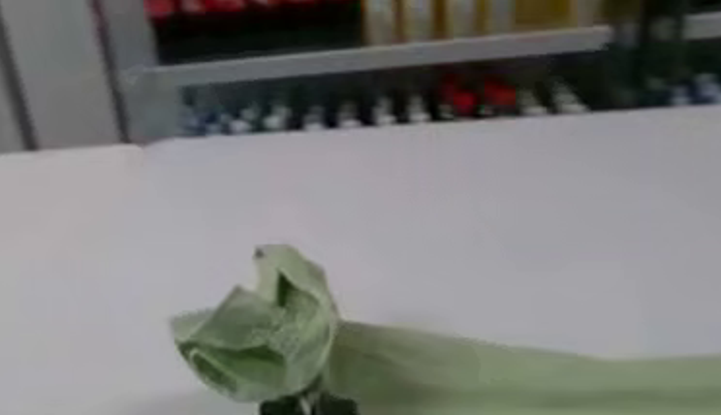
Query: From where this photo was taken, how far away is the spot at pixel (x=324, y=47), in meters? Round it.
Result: 1.22 m
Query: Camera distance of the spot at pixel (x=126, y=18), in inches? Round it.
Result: 46 in
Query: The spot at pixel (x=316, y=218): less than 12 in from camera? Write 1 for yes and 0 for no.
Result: 0
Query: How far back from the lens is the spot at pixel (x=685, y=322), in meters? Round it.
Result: 0.32 m
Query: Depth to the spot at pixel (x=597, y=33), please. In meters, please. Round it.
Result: 1.20 m
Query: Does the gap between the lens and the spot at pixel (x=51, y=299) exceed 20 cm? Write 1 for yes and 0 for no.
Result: 1
